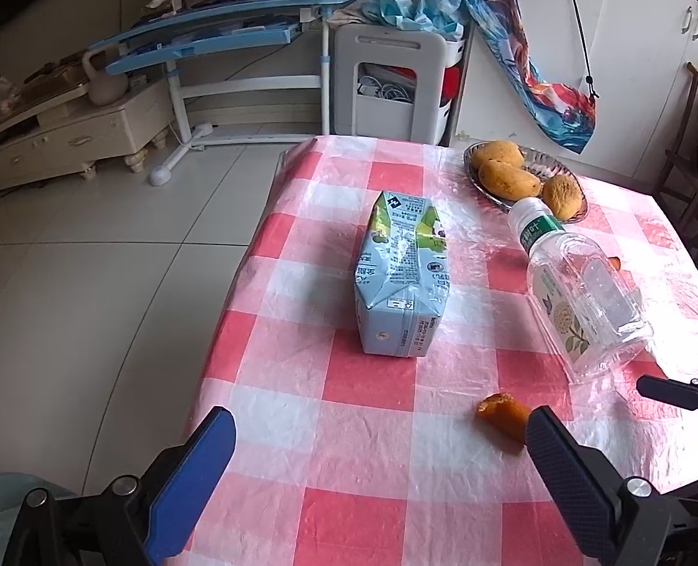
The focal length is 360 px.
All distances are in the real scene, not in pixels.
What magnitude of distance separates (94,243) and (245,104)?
81.4 centimetres

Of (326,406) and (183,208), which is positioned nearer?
(326,406)

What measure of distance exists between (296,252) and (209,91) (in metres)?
1.167

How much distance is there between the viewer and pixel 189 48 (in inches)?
27.61

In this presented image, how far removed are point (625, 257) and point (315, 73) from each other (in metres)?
1.163

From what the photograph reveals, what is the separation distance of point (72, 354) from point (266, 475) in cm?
82.9

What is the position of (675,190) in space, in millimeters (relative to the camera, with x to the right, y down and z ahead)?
(1305, -414, 985)

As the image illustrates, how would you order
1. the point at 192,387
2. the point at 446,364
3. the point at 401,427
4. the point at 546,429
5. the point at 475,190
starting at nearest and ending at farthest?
1. the point at 546,429
2. the point at 401,427
3. the point at 446,364
4. the point at 475,190
5. the point at 192,387

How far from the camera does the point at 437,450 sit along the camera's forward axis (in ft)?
0.611

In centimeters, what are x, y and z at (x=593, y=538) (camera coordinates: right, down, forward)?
(5.6, 5.9, 5.3)

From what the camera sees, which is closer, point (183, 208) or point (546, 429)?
point (546, 429)

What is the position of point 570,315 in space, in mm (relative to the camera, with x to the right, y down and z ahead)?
(145, 20, 206)

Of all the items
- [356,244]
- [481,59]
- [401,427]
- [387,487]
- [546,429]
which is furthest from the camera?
[481,59]

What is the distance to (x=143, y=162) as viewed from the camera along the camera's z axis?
124.8 cm

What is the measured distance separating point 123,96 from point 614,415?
155.9 centimetres

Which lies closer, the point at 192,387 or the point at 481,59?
the point at 192,387

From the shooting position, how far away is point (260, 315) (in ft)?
0.810

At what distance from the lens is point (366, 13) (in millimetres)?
874

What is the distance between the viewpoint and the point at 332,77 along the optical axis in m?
1.056

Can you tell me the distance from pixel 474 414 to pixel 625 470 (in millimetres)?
120

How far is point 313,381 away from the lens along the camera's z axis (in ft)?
0.708

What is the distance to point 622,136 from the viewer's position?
96.4 cm

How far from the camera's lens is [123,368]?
2.214ft
